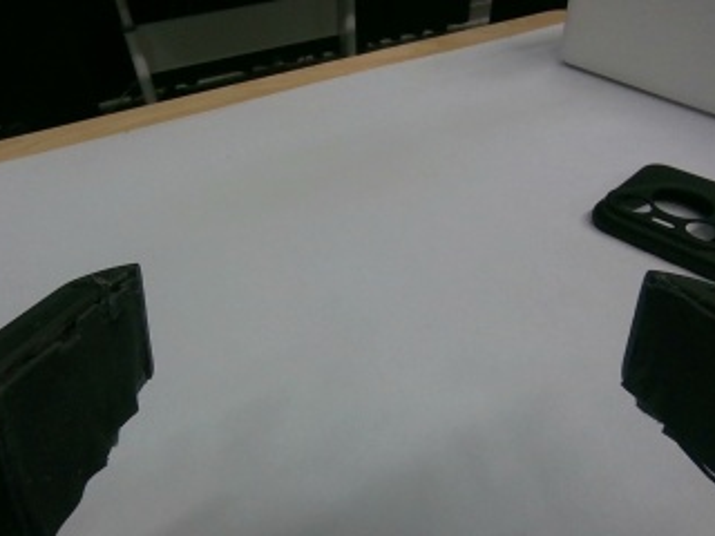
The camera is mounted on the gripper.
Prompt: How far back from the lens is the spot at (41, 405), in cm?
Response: 5.9 centimetres

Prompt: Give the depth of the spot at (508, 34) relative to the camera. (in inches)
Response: 20.7 inches

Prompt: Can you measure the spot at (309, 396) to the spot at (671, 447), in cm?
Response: 12.9 centimetres

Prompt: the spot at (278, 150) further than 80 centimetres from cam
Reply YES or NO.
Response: NO

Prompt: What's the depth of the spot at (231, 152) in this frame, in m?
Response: 0.336 metres

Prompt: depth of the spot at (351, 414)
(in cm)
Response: 18.1 centimetres

